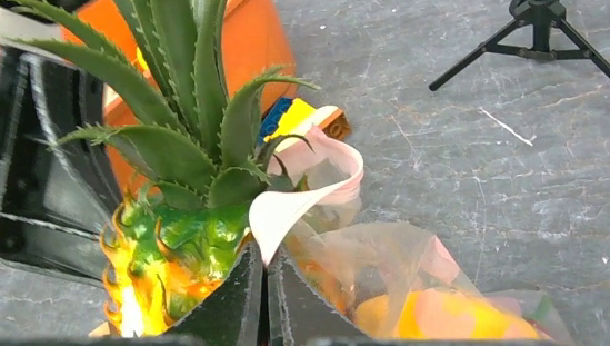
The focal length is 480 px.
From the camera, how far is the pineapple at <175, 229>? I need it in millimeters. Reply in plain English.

The pineapple at <175, 229> is at a depth of 149 mm.

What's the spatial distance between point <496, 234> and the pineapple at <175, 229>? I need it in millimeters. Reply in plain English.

The vector from point <496, 234> to the pineapple at <175, 229> has a length of 325 mm.

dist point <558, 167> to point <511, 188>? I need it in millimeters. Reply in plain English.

The Euclidean distance from point <558, 167> to point <511, 188> measures 42 mm.

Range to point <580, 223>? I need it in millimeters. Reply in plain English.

From the viewpoint of this photo, point <580, 223> is 387 mm away.

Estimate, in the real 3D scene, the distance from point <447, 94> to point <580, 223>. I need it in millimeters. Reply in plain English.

Taking depth into account, point <447, 94> and point <580, 223> are 193 mm apart.

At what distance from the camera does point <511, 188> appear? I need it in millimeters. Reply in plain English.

Looking through the camera, point <511, 188> is about 426 mm away.

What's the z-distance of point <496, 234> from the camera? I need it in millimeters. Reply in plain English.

In this image, the depth of point <496, 234> is roughly 405 mm.

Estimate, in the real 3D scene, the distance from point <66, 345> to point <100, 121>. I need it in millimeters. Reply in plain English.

A string stretched from point <66, 345> to point <100, 121> would measure 231 mm.

